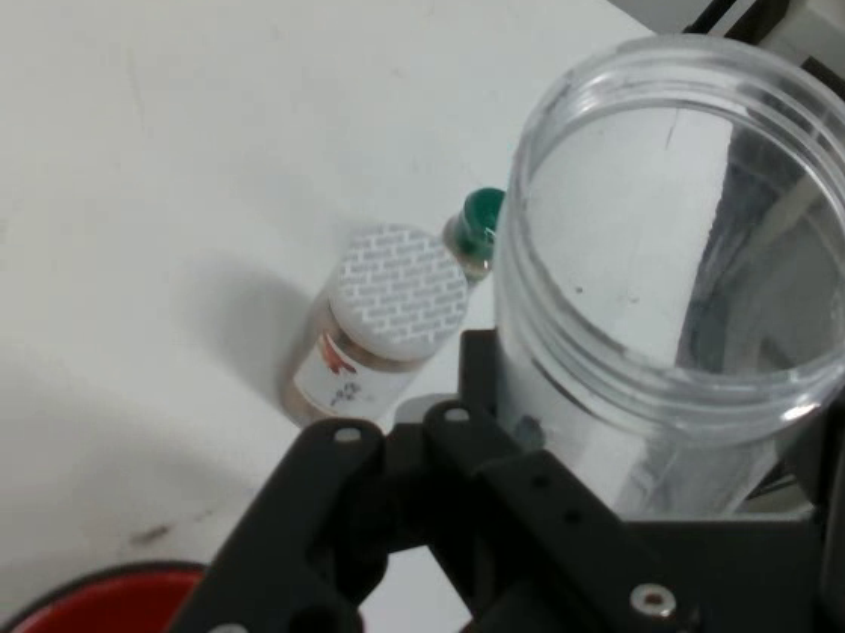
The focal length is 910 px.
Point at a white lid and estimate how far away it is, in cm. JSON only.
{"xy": [400, 290], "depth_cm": 41.6}
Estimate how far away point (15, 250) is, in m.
0.471
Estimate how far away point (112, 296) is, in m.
0.480
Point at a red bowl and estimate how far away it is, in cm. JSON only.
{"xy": [129, 599], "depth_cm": 36.8}
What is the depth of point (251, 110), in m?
0.578
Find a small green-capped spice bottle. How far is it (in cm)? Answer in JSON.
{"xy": [471, 229], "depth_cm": 47.7}
